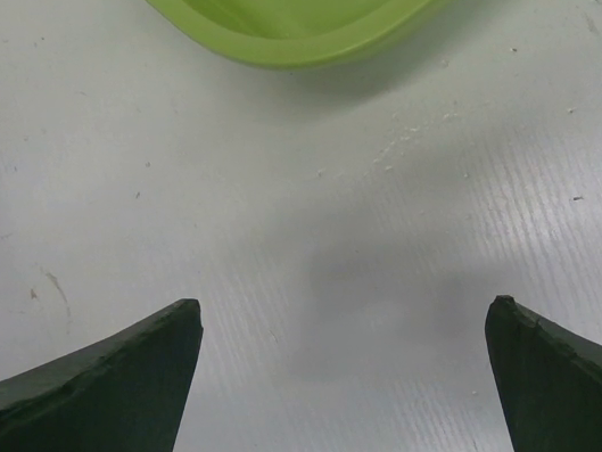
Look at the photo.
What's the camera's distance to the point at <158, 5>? 17.3 cm
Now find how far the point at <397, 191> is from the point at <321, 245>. 4.4 cm
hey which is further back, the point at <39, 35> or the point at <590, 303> the point at <39, 35>
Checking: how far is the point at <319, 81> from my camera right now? 23.8 cm
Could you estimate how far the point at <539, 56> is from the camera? 20.9 cm
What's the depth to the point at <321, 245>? 23.7 cm
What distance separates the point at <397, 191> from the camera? 22.7 cm
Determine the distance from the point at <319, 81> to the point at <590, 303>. 16.0 cm
